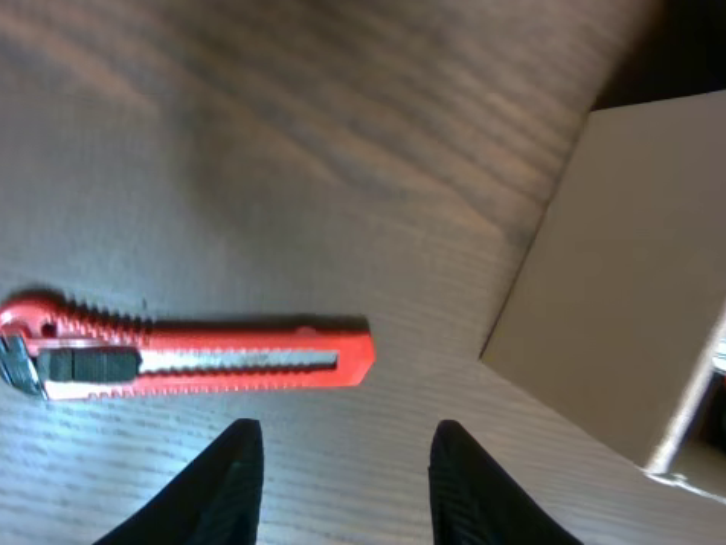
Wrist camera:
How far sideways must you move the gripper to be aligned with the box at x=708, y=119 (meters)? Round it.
About 0.13 meters to the right.
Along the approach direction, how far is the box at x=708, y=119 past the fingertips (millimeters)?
Approx. 107 millimeters.
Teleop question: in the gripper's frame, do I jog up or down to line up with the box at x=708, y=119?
You'd move up.
